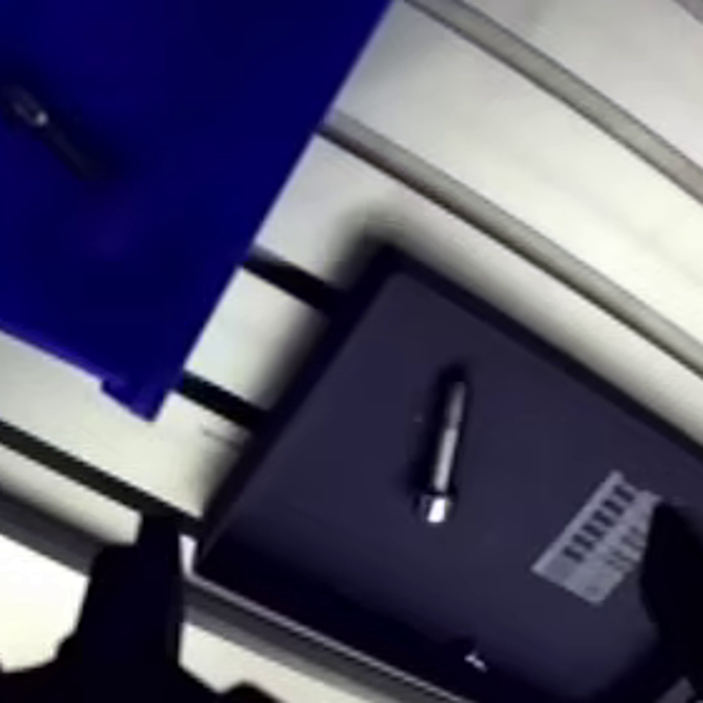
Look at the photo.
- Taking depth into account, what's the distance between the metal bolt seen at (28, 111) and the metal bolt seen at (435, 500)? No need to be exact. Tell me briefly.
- Roughly 182 millimeters.
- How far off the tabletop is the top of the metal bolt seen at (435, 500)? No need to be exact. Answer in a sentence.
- It reaches 18 millimeters.
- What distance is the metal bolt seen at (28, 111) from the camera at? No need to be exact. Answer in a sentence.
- The depth is 275 millimeters.
